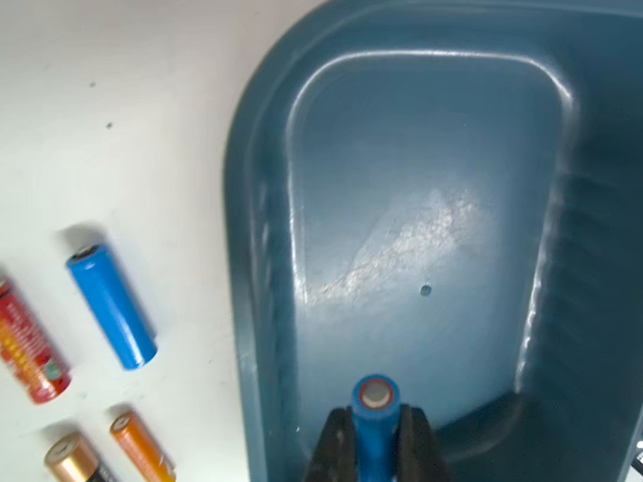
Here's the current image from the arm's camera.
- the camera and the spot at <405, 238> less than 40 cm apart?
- Yep.
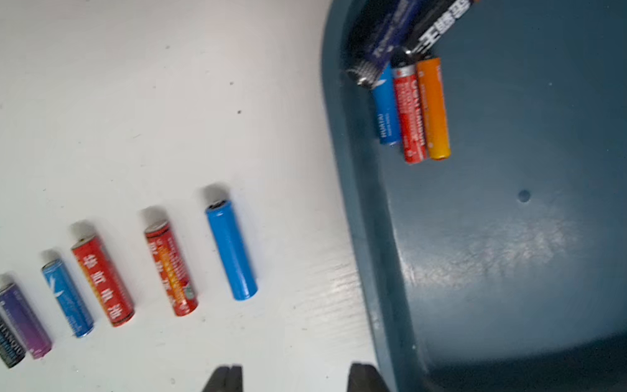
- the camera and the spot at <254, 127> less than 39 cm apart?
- Yep.
